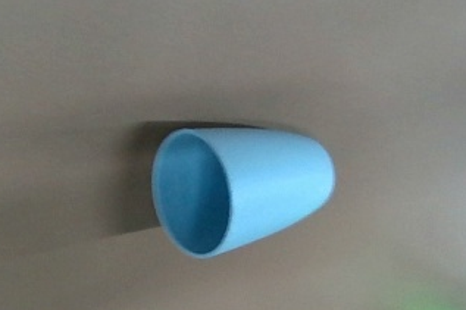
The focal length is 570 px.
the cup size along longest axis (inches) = 4.7
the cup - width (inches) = 2.7
